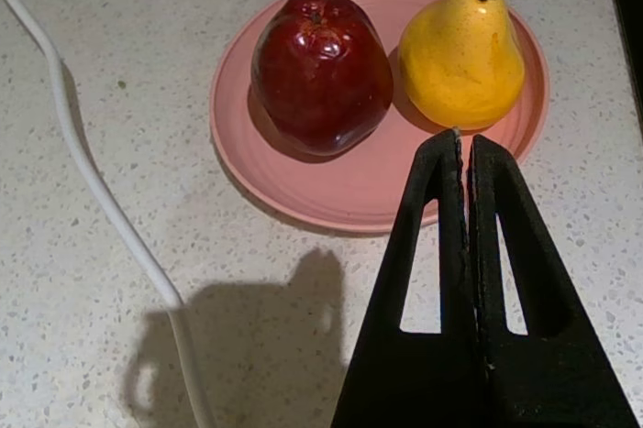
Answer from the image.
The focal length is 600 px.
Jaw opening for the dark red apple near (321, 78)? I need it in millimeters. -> about 66 millimeters
